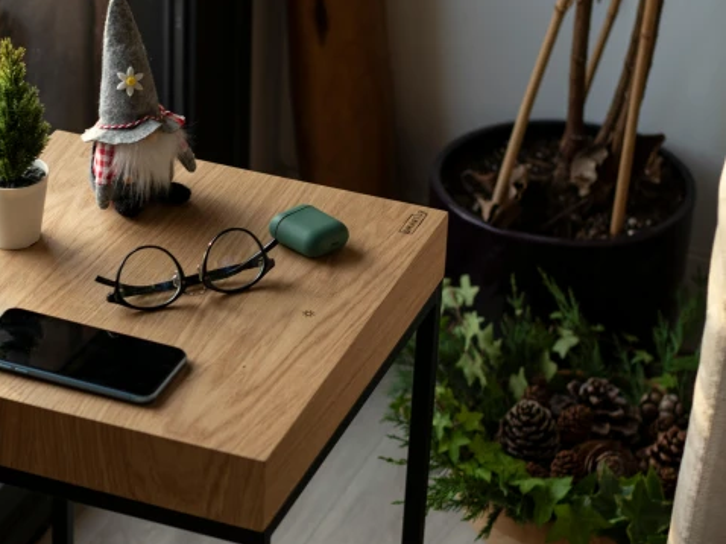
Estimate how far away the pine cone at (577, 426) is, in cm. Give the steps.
Opposite edges: (571, 404), (571, 448)
Actual size ≈ 4.7 cm
Size in pixels = 448 - 404 = 44 px
Focal length ≈ 2590 px
Distance = focal length * actual size / size in pixels = 2590 * 4.7 / 44 = 276.7 cm
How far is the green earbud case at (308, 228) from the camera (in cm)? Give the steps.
Opposite edges: (277, 214), (342, 248)
Actual size ≈ 6.3 cm
Size in pixels = sqrt((342 - 277)^2 + (248 - 214)^2) = 73 px
Distance = focal length * actual size / size in pixels = 2590 * 6.3 / 73 = 223.5 cm
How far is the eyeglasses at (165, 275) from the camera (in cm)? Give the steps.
Opposite edges: (96, 282), (277, 244)
Actual size ≈ 15.7 cm
Size in pixels = sqrt((277 - 96)^2 + (282 - 244)^2) = 185 px
Distance = focal length * actual size / size in pixels = 2590 * 15.7 / 185 = 219.8 cm
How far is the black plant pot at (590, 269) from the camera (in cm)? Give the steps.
Opposite edges: (429, 199), (696, 199)
Actual size ≈ 30.6 cm
Size in pixels = 696 - 429 = 267 px
Distance = focal length * actual size / size in pixels = 2590 * 30.6 / 267 = 296.8 cm
